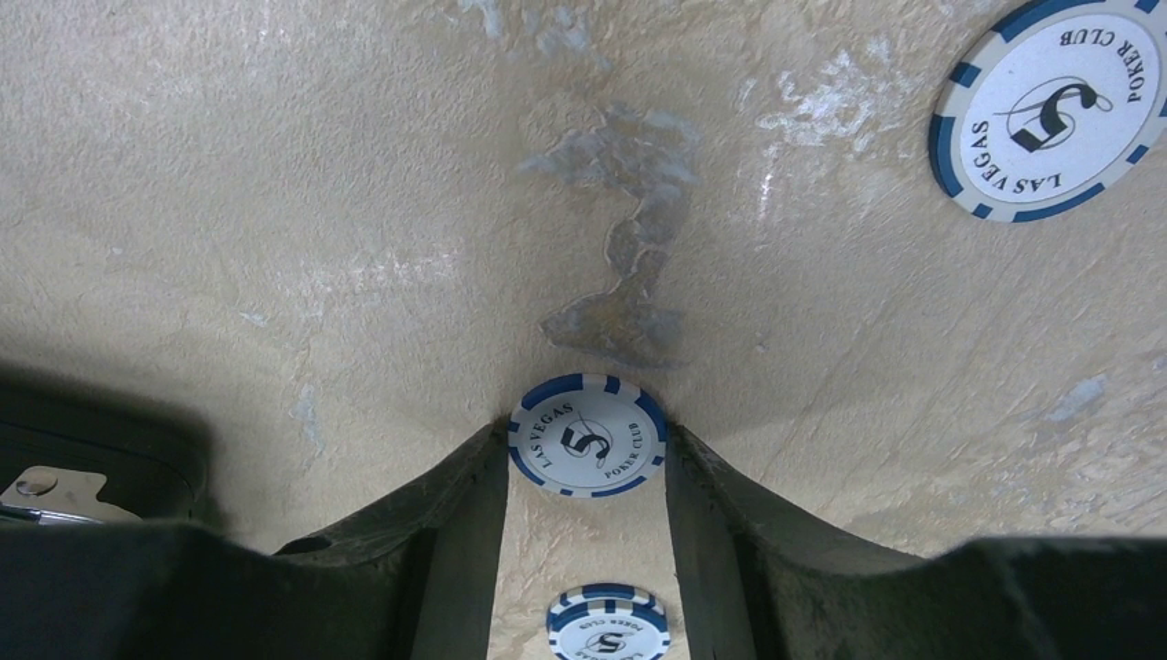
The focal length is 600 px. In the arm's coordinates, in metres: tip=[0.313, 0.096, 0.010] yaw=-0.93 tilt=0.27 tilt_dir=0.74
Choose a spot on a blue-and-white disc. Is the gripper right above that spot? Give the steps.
Blue-and-white disc: at (589, 440)
Where the gripper would land: (586, 443)
Offset right in the picture ≈ 0.001 m
Offset up in the picture ≈ 0.001 m
Picture right, in the arm's axes = (cos(yaw), sin(yaw)) = (cos(-0.93), sin(-0.93)) = (0.598, -0.802)
Picture up, in the arm's axes = (-sin(yaw), cos(yaw)) = (0.802, 0.598)
Move = offset right × picture right + offset up × picture up = 0.001 × (0.598, -0.802) + 0.001 × (0.802, 0.598) = (0.001, 0.000) m
New position = tip + move = (0.313, 0.096) + (0.001, 0.000) = (0.314, 0.096) m
Distance to move = √(0.001² + 0.000²) = 0.001 m
Lined up (within 0.02 m)? 0.001 < 0.02, so yes
